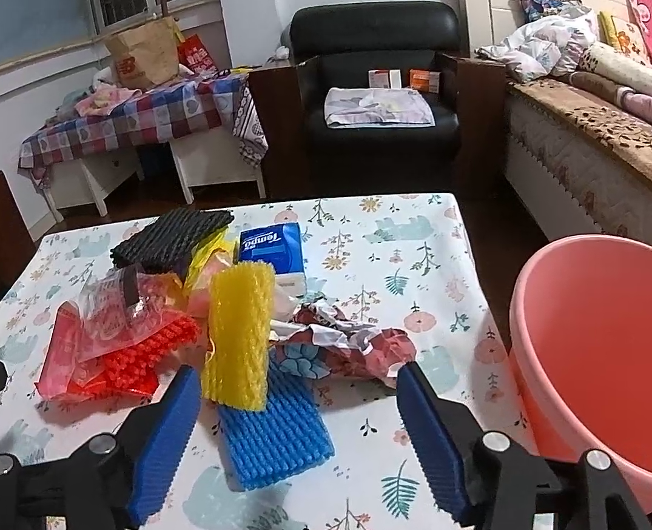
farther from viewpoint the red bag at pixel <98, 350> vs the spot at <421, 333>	The spot at <421, 333>
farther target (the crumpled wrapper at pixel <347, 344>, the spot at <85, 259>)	The spot at <85, 259>
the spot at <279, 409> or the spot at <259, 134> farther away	The spot at <259, 134>
